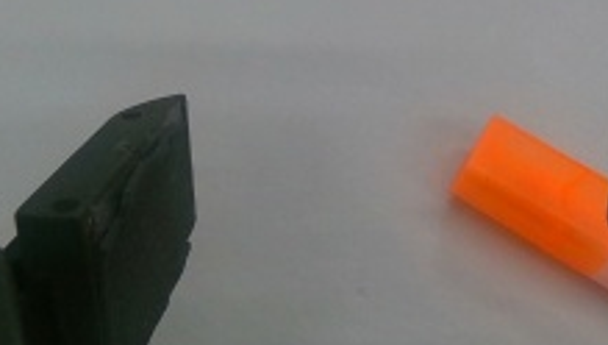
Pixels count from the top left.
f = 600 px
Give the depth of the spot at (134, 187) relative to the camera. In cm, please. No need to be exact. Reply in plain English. From the lens, the spot at (134, 187) is about 8 cm away.
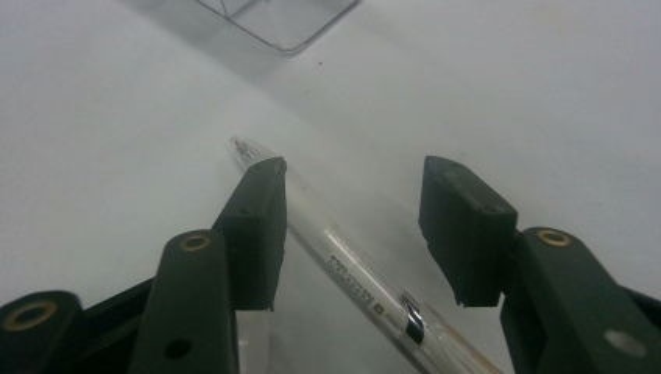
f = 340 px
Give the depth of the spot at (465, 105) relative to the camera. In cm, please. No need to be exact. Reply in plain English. From the lens, the spot at (465, 105) is about 14 cm away.
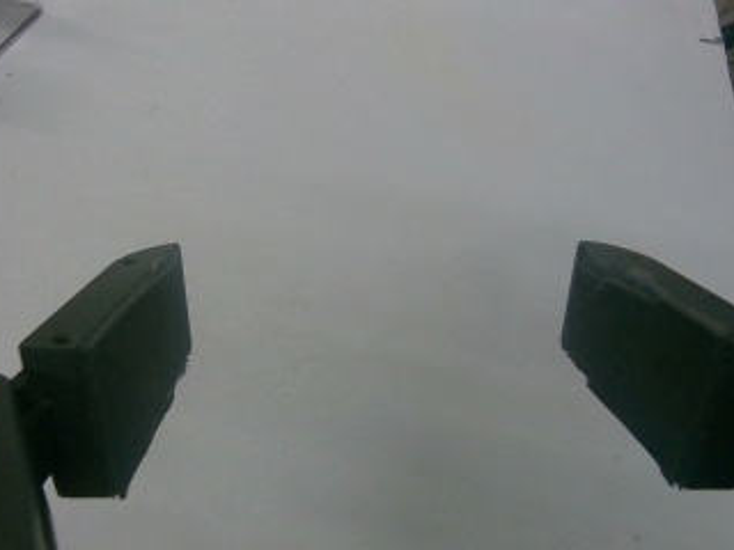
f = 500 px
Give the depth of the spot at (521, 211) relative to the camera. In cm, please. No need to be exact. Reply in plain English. From the lens, the spot at (521, 211) is about 18 cm away.
